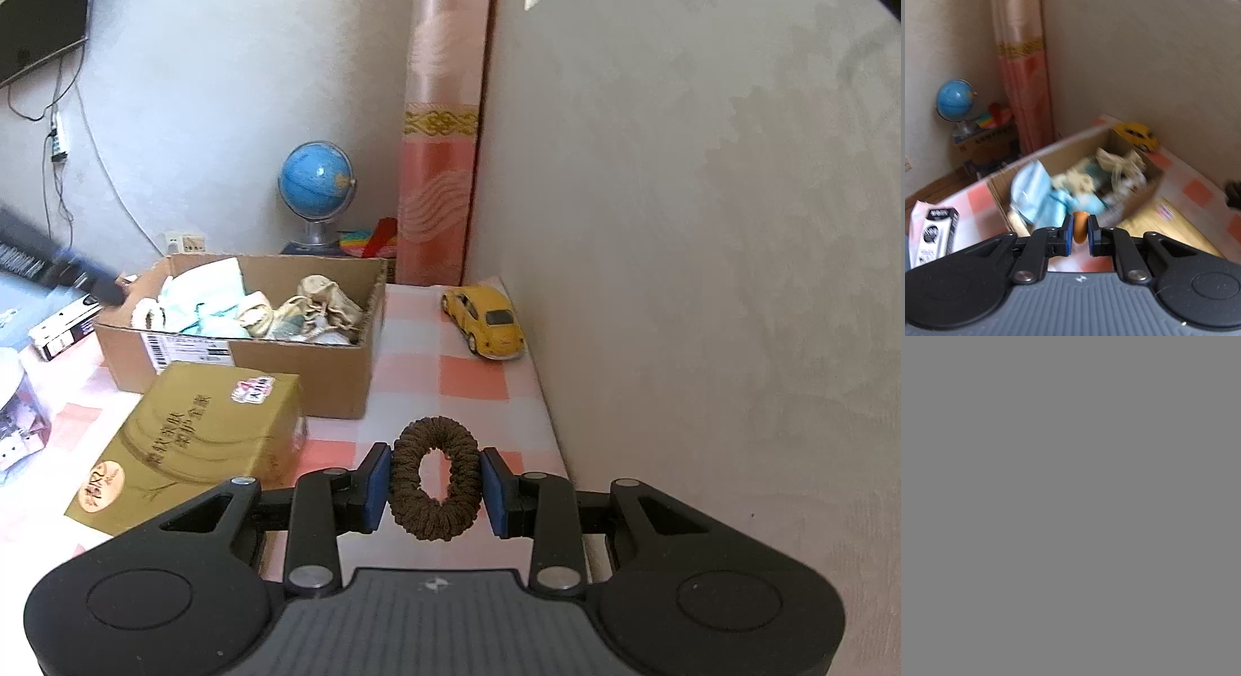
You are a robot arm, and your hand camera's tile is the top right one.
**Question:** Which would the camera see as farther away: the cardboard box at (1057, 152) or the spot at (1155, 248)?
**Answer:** That's the cardboard box at (1057, 152).

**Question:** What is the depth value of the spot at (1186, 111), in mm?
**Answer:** 322 millimeters from the camera.

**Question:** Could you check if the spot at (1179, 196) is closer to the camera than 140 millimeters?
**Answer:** No

